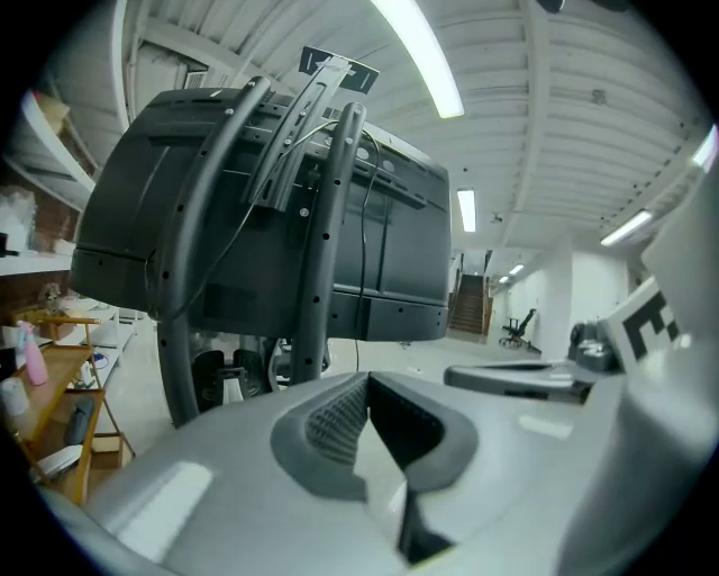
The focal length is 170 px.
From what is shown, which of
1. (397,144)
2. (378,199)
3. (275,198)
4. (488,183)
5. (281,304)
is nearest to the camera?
(275,198)

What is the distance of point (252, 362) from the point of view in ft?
2.111

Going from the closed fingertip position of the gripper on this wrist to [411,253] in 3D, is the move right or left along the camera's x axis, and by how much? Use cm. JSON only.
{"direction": "right", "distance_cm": 12.8}

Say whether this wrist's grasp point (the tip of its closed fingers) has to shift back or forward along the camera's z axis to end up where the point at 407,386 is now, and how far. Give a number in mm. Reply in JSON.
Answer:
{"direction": "back", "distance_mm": 26}

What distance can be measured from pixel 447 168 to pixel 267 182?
8.268 ft

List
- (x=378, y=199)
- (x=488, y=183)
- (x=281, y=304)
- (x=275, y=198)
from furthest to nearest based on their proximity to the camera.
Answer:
(x=488, y=183)
(x=378, y=199)
(x=281, y=304)
(x=275, y=198)

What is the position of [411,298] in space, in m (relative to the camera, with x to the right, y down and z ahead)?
(0.132, 0.027, 0.452)

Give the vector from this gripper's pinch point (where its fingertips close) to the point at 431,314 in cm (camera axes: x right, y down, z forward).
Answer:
(18.5, 1.9, 34.7)

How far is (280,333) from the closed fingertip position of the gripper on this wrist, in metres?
0.238

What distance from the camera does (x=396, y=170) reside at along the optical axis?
1.118 ft

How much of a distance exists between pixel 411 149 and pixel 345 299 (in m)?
0.601

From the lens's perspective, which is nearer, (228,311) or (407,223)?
(228,311)

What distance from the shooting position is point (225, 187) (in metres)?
0.237

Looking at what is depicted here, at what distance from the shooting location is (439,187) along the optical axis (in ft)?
1.759

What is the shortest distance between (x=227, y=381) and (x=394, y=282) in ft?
2.403

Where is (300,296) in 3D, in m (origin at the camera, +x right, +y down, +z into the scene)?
(-0.089, 0.011, 0.232)

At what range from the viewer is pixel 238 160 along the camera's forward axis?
0.237 meters

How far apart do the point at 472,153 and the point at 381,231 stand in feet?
7.160

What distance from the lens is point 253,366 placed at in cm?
64.6

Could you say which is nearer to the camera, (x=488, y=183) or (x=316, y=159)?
(x=316, y=159)

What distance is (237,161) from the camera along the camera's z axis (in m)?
0.237

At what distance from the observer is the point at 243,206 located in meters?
0.255

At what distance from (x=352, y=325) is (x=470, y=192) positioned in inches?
89.92

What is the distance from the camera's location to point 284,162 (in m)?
0.236

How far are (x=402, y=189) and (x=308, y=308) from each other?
0.326 meters

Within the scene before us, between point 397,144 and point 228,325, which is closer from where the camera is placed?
point 228,325

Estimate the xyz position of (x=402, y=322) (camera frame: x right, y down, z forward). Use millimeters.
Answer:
(97, 82, 407)
